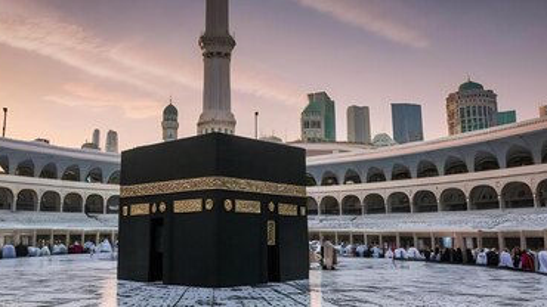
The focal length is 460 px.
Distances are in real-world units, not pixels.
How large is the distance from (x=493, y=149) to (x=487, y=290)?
27127mm

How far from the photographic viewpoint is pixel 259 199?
39.8ft

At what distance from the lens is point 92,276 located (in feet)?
43.8

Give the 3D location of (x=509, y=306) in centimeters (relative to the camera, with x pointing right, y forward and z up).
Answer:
(405, 865, -267)

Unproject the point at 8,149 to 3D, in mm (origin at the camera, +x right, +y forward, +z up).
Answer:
(-21480, 35090, 290)

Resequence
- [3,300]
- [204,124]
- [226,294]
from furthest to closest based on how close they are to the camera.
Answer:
[204,124], [226,294], [3,300]

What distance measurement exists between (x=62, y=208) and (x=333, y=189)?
83.4ft

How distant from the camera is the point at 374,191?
1631 inches

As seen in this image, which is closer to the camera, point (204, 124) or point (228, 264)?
point (228, 264)

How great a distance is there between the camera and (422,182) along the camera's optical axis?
38.7m

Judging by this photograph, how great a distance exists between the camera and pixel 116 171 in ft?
148

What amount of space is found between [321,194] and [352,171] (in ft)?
13.8

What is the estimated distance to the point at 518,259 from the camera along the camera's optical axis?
2009 centimetres

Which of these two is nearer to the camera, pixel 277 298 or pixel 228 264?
pixel 277 298

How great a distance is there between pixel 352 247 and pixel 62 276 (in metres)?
20.3

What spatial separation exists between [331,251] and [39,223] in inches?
976

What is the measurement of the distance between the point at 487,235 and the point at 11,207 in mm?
36092

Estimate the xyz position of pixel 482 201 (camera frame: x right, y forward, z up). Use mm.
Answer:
(16368, 39142, -3828)

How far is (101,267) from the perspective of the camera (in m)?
17.0

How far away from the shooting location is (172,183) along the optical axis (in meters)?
11.9

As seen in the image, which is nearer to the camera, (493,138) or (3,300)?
(3,300)

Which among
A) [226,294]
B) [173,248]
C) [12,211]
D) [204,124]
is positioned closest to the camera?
[226,294]

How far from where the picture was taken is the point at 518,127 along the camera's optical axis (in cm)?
3293
